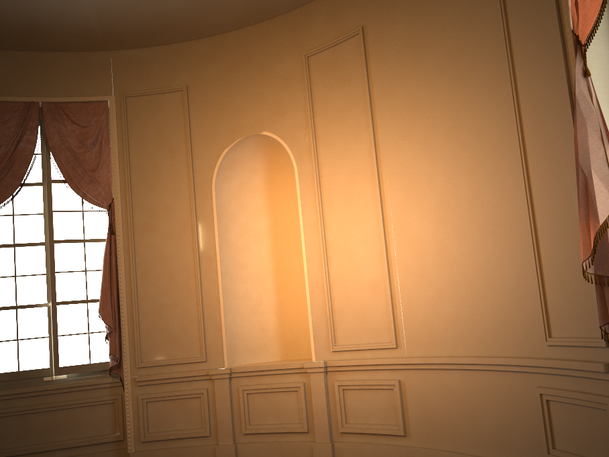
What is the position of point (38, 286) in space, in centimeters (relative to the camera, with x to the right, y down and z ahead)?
(-267, 59, 615)

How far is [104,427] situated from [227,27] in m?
4.21

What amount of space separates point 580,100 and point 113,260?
4607 mm

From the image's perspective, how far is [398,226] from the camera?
4903 millimetres

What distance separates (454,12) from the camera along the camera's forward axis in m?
4.40

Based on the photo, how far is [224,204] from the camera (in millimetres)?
6160

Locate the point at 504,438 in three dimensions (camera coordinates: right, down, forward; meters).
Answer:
(1.37, 1.44, 3.96)

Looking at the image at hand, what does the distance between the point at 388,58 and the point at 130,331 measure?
359 cm

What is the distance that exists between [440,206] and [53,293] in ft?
12.9

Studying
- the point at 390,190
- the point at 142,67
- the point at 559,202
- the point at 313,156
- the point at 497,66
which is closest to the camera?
the point at 559,202

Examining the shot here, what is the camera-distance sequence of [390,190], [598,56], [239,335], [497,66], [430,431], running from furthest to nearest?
[239,335]
[390,190]
[430,431]
[497,66]
[598,56]

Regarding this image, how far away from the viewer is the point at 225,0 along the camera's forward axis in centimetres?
563

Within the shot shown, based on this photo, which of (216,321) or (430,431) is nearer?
(430,431)

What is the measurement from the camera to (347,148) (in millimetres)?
5365

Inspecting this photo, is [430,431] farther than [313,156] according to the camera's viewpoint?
No

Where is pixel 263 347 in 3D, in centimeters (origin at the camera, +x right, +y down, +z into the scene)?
(-41, 122, 610)

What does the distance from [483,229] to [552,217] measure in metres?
0.69

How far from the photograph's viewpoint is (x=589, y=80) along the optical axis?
121 inches

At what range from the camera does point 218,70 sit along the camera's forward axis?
621 cm

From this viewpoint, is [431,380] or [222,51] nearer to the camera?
[431,380]

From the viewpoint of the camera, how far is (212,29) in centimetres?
616

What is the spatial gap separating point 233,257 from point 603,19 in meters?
4.02

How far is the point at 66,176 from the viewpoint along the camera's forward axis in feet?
20.3
